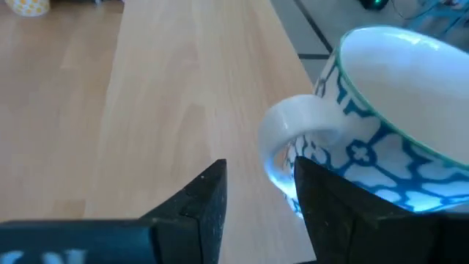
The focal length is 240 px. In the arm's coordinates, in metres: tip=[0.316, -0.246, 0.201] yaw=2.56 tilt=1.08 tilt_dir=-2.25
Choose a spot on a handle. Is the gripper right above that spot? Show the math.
Handle: at (305, 114)
Where the gripper would land: (232, 222)
Offset right in the image ≈ 0.013 m
Offset up in the image ≈ 0.012 m
Image right, in the arm's axes = (cos(yaw), sin(yaw)) = (cos(2.56), sin(2.56)) = (-0.836, 0.549)
Image up, in the arm's axes = (-sin(yaw), cos(yaw)) = (-0.549, -0.836)
Move = offset right * image right + offset up * image up = 0.013 * (-0.836, 0.549) + 0.012 * (-0.549, -0.836) = (-0.017, -0.003) m
Target = tip + move = (0.316, -0.246) + (-0.017, -0.003) = (0.299, -0.249) m
Distance to move = sqrt((-0.017)^2 + (-0.003)^2) = 0.017 m
Lined up (within 0.02 m)? 0.017 < 0.02, so yes
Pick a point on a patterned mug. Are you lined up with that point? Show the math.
Patterned mug: at (378, 127)
Where the gripper would land: (232, 222)
Offset right in the image ≈ 0.033 m
Offset up in the image ≈ -0.002 m
Image right, in the arm's axes = (cos(yaw), sin(yaw)) = (cos(2.56), sin(2.56)) = (-0.836, 0.549)
Image up, in the arm's axes = (-sin(yaw), cos(yaw)) = (-0.549, -0.836)
Move = offset right * image right + offset up * image up = 0.033 * (-0.836, 0.549) + (-0.002) * (-0.549, -0.836) = (-0.026, 0.020) m
Target = tip + move = (0.316, -0.246) + (-0.026, 0.020) = (0.290, -0.226) m
Distance to move = sqrt((-0.026)^2 + 0.020^2) = 0.033 m
Lined up (within 0.02 m)? 0.033 >= 0.02, so no
